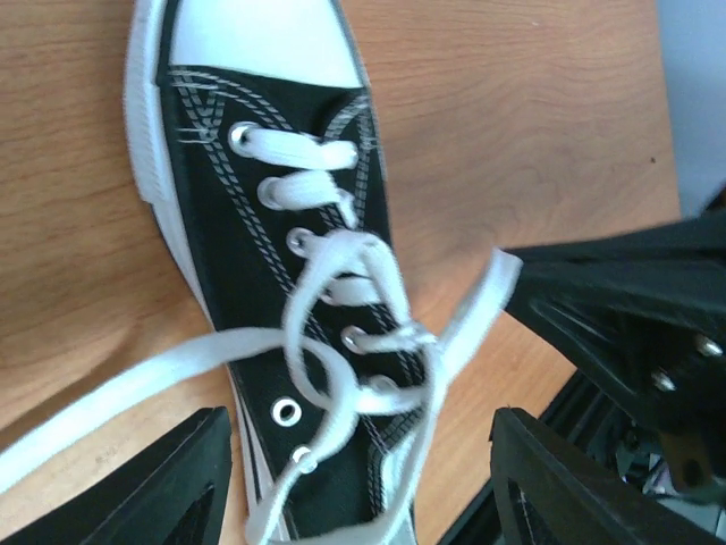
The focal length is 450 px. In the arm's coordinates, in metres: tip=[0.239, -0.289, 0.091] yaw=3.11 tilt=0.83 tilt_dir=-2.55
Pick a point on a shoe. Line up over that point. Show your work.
Shoe: at (255, 144)
Where the gripper would land: (250, 390)
Offset right in the image ~ -0.004 m
Offset up in the image ~ 0.072 m
Image right, in the arm's axes = (cos(yaw), sin(yaw)) = (cos(3.11), sin(3.11)) = (-1.000, 0.032)
Image up, in the arm's axes = (-sin(yaw), cos(yaw)) = (-0.032, -1.000)
Move = offset right * image right + offset up * image up = -0.004 * (-1.000, 0.032) + 0.072 * (-0.032, -1.000) = (0.002, -0.072) m
Target = tip + move = (0.239, -0.289) + (0.002, -0.072) = (0.241, -0.361) m
Length of the move = sqrt(0.002**2 + (-0.072)**2) = 0.072 m
Lined up before the move (within 0.02 m)? 0.072 >= 0.02, so no
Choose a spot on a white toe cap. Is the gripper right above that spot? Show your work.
White toe cap: at (293, 40)
Where the gripper would land: (250, 390)
Offset right in the image ~ 0.010 m
Offset up in the image ~ 0.107 m
Image right, in the arm's axes = (cos(yaw), sin(yaw)) = (cos(3.11), sin(3.11)) = (-1.000, 0.032)
Image up, in the arm's axes = (-sin(yaw), cos(yaw)) = (-0.032, -1.000)
Move = offset right * image right + offset up * image up = 0.010 * (-1.000, 0.032) + 0.107 * (-0.032, -1.000) = (-0.013, -0.107) m
Target = tip + move = (0.239, -0.289) + (-0.013, -0.107) = (0.226, -0.396) m
Length of the move = sqrt((-0.013)**2 + (-0.107)**2) = 0.108 m
Lined up (within 0.02 m)? 0.108 >= 0.02, so no
